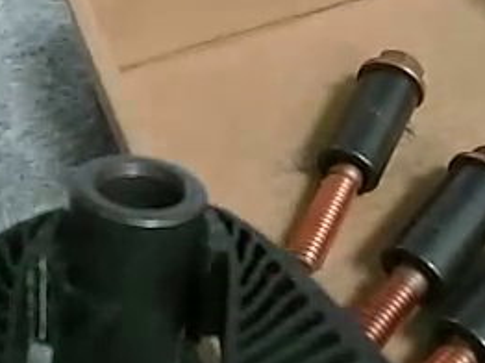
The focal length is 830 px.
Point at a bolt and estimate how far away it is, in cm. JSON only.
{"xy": [387, 93], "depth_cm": 23.5}
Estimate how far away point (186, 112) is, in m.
0.257
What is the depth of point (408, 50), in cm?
26.9
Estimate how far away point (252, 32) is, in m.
0.280
